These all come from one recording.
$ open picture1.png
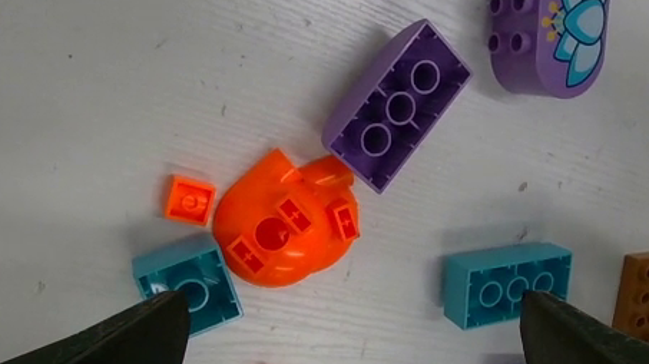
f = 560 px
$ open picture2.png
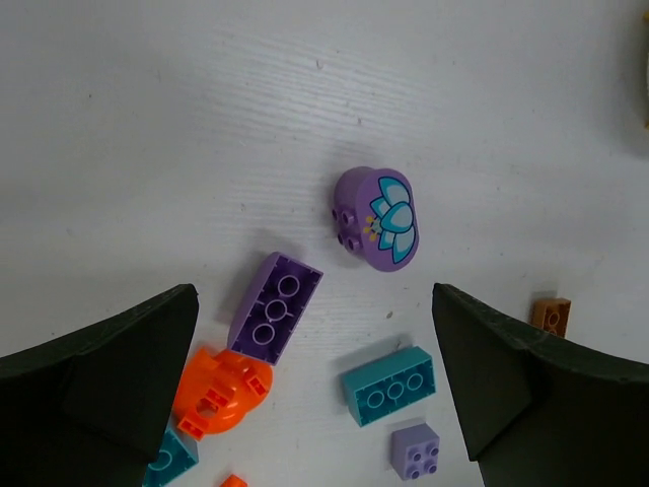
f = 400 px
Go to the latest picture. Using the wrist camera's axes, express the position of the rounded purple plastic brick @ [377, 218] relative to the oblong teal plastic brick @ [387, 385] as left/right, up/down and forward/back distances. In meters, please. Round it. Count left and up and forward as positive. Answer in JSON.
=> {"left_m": 0.01, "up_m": 0.11, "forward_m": -0.05}
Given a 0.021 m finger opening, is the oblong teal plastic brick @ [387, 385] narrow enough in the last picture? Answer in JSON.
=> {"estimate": false}
